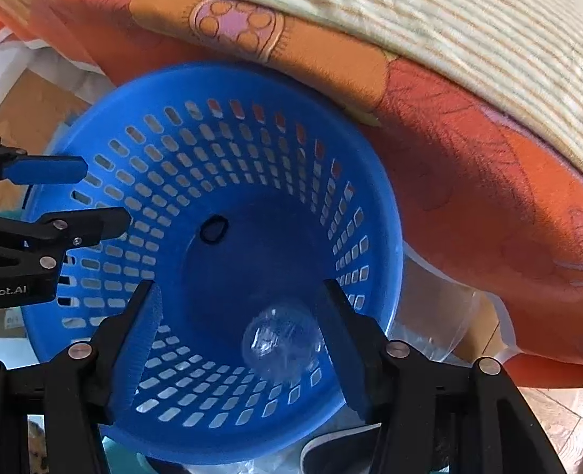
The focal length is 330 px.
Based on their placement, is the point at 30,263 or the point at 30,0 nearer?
the point at 30,263

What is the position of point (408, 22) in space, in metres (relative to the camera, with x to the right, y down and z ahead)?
(0.059, -0.096, 0.122)

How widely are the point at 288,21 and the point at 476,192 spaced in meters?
0.117

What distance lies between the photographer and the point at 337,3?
126mm

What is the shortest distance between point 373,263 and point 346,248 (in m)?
0.088

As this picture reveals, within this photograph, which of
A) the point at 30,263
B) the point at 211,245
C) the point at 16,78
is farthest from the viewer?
the point at 16,78

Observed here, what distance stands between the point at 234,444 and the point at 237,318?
232mm

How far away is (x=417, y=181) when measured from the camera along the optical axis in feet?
0.548

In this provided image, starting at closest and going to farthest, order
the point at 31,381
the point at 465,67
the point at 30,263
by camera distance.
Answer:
the point at 31,381 → the point at 30,263 → the point at 465,67

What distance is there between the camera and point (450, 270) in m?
0.262

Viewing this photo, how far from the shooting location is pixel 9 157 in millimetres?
134

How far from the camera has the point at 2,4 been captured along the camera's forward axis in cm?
23.0

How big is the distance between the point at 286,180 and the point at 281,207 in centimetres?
7.0

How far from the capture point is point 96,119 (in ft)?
0.636

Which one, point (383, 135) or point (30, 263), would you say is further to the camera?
point (383, 135)

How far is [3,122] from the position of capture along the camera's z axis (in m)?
0.538

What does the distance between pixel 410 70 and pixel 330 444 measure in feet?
1.291

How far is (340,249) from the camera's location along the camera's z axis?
0.963 ft

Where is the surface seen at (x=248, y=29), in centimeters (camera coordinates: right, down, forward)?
(-1.7, -9.7, 13.3)

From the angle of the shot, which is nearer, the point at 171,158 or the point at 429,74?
the point at 429,74

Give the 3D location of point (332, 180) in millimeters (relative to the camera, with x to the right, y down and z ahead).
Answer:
(30, -39, 228)

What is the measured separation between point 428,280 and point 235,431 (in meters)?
0.299

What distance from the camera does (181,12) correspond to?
0.453ft
